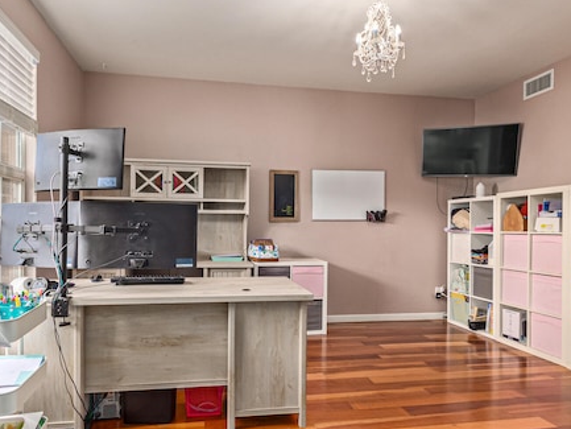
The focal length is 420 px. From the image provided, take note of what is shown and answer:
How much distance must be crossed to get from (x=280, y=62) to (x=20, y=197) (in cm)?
263

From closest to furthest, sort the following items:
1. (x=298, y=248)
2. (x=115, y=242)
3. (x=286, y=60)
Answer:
(x=115, y=242) < (x=286, y=60) < (x=298, y=248)

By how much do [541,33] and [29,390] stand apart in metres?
4.38

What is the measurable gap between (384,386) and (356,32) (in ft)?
9.20

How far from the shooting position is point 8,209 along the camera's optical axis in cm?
223

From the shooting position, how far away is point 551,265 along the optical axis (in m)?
3.82

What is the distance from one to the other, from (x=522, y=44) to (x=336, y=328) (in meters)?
3.29

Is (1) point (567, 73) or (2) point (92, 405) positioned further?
(1) point (567, 73)

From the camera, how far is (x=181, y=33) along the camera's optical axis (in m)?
3.60

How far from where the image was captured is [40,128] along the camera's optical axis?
10.3 feet

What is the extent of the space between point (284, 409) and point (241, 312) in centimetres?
62

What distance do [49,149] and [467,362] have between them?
3.58 meters

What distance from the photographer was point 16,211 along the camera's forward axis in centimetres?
223

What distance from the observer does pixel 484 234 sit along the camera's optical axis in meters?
4.71

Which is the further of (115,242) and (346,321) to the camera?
(346,321)

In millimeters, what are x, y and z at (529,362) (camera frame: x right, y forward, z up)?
(2108, 3737, -1283)

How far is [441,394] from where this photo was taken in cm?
297

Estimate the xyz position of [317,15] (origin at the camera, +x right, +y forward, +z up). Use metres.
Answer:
(0.24, 3.29, 1.52)

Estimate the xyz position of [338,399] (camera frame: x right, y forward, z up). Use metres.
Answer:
(0.35, 2.84, -1.25)

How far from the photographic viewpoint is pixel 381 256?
5.16 m

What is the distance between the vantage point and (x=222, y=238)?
464cm

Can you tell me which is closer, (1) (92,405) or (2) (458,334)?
(1) (92,405)

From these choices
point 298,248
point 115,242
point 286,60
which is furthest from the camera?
point 298,248
